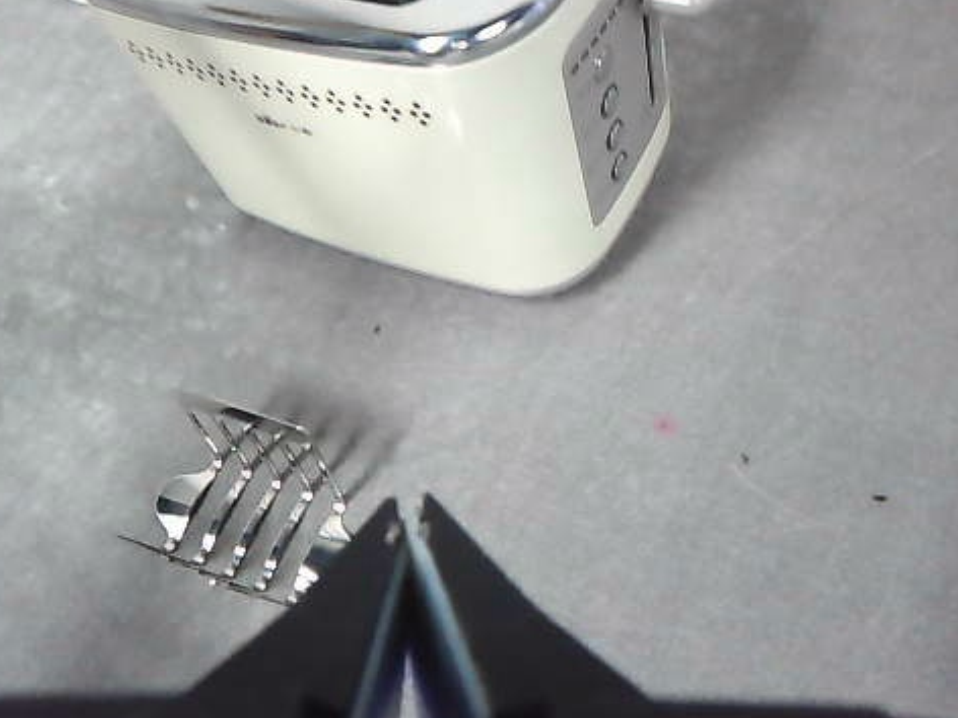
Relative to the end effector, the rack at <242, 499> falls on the left.
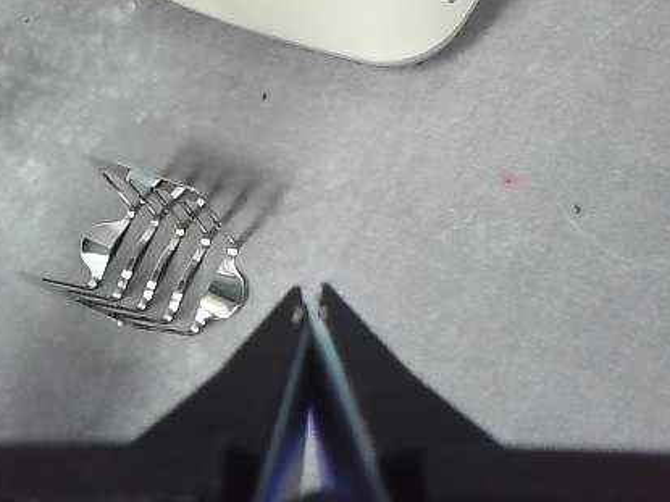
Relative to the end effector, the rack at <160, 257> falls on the left.
